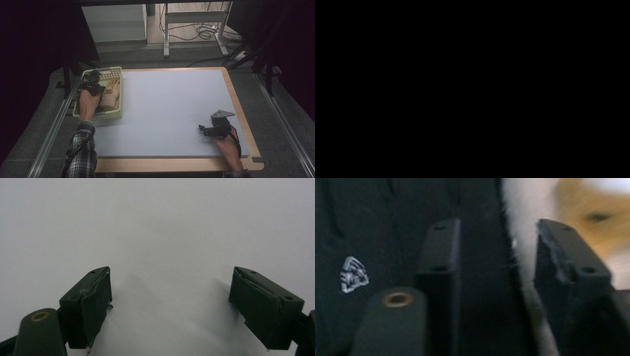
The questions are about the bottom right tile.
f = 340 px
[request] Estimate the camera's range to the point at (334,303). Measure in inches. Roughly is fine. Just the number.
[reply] 6
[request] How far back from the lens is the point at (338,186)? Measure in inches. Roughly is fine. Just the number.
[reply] 6
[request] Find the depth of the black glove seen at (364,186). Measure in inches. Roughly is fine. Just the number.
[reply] 6
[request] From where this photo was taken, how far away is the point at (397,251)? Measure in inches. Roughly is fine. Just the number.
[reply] 6
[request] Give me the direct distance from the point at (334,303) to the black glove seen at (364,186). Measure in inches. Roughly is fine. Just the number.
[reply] 2
